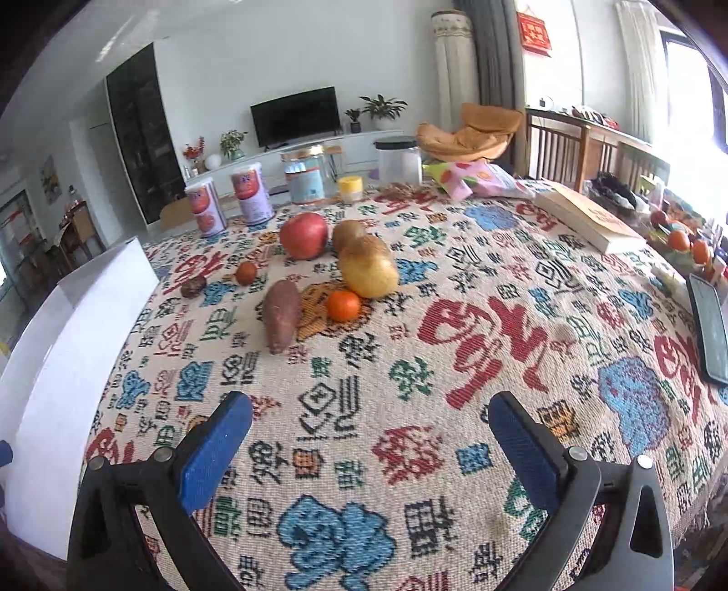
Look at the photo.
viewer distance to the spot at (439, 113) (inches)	89.6
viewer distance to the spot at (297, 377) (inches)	9.0
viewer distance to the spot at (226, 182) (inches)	96.4
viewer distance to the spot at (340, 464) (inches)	6.7
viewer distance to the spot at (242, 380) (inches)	9.1
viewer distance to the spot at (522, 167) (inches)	75.3
